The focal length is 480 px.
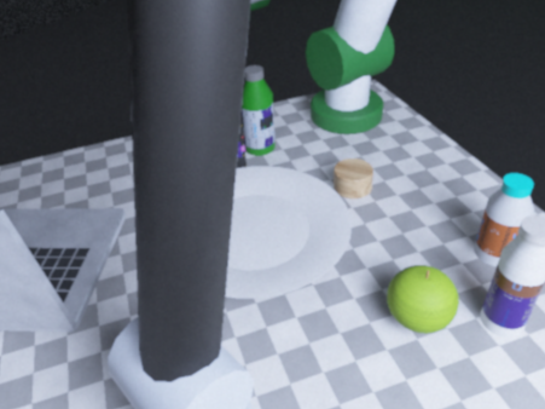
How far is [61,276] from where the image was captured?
610 mm

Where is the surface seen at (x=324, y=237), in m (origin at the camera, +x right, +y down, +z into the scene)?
(0.069, 0.044, 0.644)

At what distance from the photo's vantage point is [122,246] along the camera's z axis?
0.666 metres

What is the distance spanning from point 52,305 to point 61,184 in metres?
0.328

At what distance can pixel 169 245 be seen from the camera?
287mm

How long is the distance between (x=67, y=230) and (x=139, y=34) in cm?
51.8

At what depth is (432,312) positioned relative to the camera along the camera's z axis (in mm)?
496

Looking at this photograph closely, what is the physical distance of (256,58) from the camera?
112.27 inches

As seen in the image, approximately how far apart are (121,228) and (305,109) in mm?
432

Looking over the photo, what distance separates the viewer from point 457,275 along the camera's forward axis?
0.599m

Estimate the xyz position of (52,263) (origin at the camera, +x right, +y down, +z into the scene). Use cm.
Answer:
(-29.5, 7.8, 62.9)

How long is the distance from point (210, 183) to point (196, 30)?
8.5 centimetres

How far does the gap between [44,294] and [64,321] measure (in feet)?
0.175

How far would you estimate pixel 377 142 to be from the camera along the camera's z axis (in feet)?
2.728

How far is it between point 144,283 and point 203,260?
4.8cm

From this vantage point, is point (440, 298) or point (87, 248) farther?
point (87, 248)

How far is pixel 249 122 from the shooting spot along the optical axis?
78.0 centimetres

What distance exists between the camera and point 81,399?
1.620 feet

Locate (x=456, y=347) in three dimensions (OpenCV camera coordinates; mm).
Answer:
(195, 152, 523)
